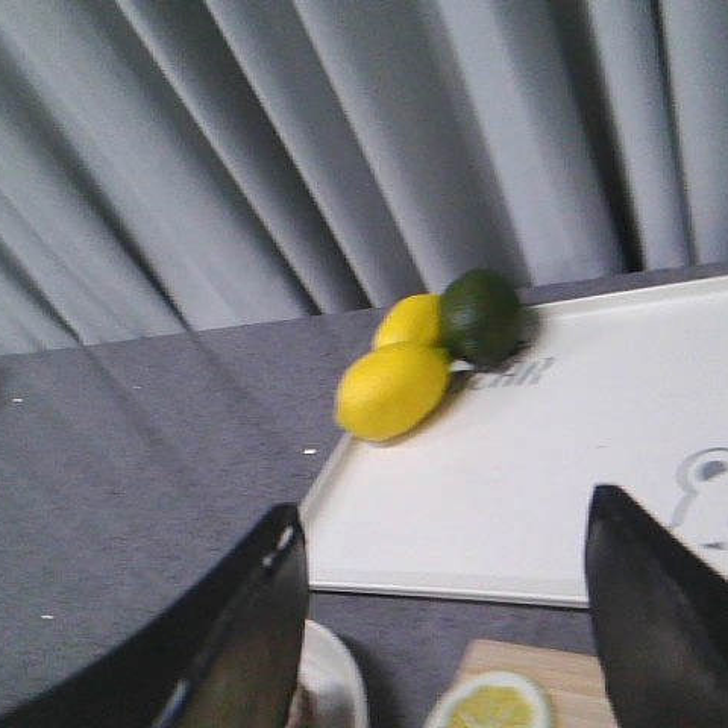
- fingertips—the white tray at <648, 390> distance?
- about 40.2 cm
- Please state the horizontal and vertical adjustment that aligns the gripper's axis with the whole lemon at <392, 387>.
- left by 3.8 cm; down by 14.2 cm
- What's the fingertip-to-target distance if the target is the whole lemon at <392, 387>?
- about 41.4 cm
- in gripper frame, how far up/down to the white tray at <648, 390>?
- down by 13.0 cm
